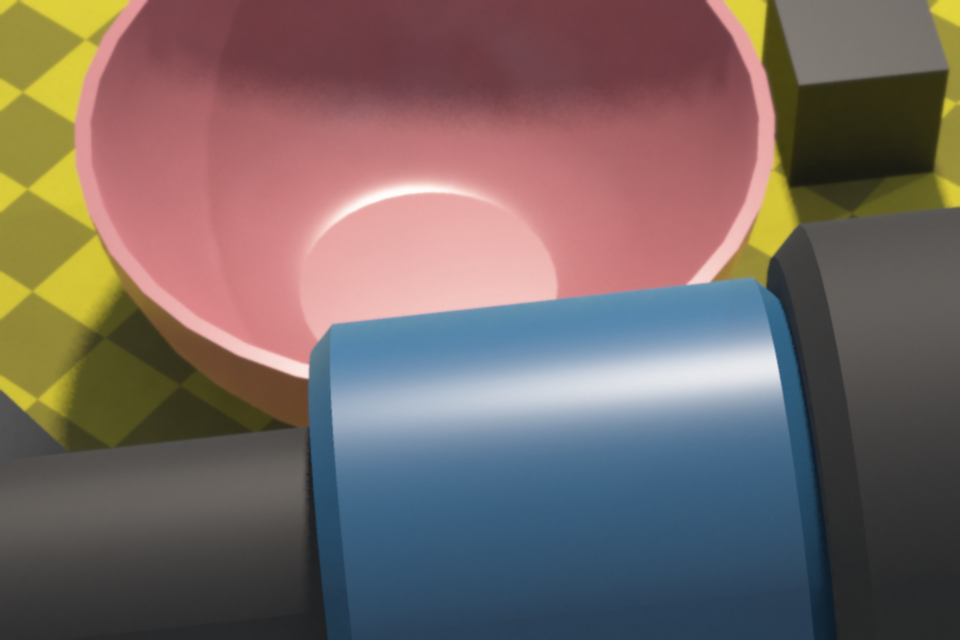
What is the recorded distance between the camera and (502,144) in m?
0.68

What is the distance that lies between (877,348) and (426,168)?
0.30 m

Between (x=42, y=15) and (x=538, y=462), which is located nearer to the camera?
(x=538, y=462)

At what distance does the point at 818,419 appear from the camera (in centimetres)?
38.3

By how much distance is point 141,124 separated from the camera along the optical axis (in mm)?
648

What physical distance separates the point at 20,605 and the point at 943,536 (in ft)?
0.36

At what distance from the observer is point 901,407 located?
38.0 cm

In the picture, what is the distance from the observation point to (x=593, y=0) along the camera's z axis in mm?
667

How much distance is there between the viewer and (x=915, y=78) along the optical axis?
2.174 feet

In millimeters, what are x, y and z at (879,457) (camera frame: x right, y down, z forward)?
(46, 16, 377)

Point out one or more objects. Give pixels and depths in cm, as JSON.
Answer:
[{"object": "block", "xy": [854, 88], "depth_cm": 66.2}]

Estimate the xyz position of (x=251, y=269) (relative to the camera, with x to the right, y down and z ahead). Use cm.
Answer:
(-4.6, -1.0, 66.1)

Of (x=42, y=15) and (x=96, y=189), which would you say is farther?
(x=42, y=15)

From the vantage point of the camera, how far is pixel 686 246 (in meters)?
0.65

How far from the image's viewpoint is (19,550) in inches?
15.67

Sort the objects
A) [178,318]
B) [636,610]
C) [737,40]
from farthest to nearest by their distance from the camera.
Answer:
[737,40] → [178,318] → [636,610]

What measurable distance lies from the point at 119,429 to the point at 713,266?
12.5cm

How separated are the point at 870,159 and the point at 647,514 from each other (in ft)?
1.01
